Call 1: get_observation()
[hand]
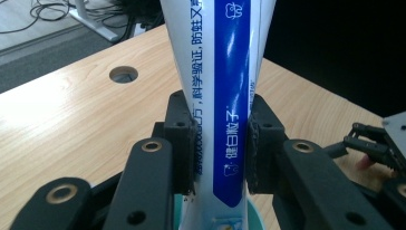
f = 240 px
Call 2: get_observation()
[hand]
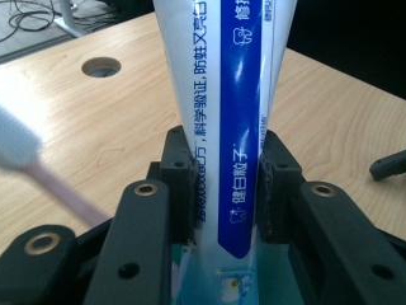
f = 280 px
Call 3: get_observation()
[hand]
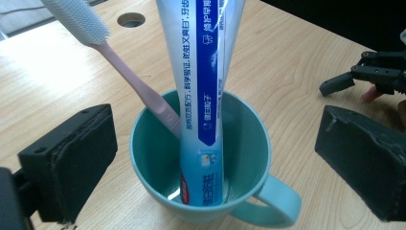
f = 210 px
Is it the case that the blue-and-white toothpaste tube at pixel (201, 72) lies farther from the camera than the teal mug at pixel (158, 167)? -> no
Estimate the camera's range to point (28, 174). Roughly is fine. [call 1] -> Point (28, 174) is at a depth of 11 inches.
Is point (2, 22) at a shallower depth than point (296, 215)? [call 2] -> no
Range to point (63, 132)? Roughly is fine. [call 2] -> The distance from the camera to point (63, 132) is 11 inches.
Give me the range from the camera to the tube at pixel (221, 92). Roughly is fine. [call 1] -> The tube at pixel (221, 92) appears at a camera distance of 3 inches.
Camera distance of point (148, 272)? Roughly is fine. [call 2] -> Measured from the camera, point (148, 272) is 2 inches away.
